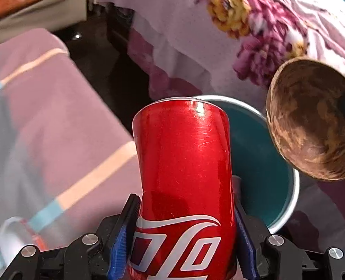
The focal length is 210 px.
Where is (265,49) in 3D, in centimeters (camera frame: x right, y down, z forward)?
(15.8, -15.7, 31.5)

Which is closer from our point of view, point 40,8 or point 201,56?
point 201,56

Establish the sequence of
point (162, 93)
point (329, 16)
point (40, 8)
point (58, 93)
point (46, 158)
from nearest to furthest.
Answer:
point (46, 158) < point (58, 93) < point (329, 16) < point (162, 93) < point (40, 8)

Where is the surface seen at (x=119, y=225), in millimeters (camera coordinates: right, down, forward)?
(-23, 36, 84)

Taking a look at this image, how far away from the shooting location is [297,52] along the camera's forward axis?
288 mm

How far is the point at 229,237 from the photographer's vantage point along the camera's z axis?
0.267ft

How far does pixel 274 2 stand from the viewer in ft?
1.07

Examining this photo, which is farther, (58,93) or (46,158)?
(58,93)

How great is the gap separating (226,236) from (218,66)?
385 mm

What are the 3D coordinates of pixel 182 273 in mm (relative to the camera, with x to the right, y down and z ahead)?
(3, 52, 71)

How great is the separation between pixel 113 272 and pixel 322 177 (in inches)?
6.22

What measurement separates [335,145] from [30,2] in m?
1.11

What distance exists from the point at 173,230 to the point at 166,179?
21 mm

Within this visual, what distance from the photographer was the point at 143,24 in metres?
0.54

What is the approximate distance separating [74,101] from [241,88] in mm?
293

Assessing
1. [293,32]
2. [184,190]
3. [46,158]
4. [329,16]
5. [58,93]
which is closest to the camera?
[184,190]

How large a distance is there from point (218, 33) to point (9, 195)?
0.43m

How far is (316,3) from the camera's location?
34.9 cm

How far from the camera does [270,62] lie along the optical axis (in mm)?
326

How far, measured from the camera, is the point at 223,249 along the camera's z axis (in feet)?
0.26

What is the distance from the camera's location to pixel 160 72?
1.844ft

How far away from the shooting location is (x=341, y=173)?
13.1 centimetres

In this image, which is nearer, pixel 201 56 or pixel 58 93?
pixel 58 93
